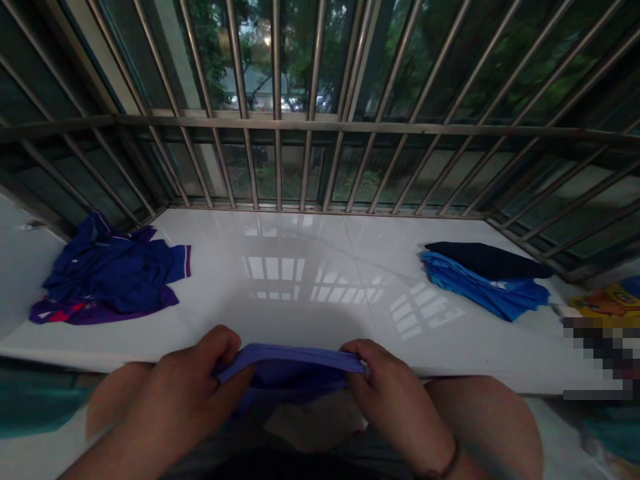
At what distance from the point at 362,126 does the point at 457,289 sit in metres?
0.675

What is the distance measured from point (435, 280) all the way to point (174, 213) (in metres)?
1.050

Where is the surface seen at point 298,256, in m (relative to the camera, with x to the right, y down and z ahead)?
(-0.142, 0.130, 1.261)

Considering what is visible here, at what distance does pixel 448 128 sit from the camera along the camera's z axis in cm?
65.1

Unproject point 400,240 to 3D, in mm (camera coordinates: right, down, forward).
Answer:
(379, 2, 1066)

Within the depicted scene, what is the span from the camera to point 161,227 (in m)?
0.879

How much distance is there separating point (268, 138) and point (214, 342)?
817mm

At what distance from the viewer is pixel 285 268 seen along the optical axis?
4.439ft

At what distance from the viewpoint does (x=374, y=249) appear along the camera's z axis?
1103 millimetres

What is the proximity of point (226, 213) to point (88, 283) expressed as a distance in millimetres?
556

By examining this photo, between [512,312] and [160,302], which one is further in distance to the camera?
[512,312]

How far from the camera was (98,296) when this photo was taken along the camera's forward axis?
46.0cm

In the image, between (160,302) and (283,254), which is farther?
(283,254)

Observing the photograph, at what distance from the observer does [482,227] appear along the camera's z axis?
3.244 feet

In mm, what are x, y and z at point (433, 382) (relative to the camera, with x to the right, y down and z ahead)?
(288, 493, 610)

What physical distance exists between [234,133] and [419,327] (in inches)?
83.66

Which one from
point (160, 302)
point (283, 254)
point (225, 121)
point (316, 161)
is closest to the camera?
point (160, 302)

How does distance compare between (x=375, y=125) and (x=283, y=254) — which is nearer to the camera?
(x=375, y=125)

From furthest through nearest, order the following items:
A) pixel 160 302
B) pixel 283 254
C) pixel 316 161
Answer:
1. pixel 283 254
2. pixel 316 161
3. pixel 160 302

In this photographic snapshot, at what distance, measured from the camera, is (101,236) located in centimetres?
52.5

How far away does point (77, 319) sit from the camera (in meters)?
0.432

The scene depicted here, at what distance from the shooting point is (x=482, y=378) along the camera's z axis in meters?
0.589

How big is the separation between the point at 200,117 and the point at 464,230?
116.5cm
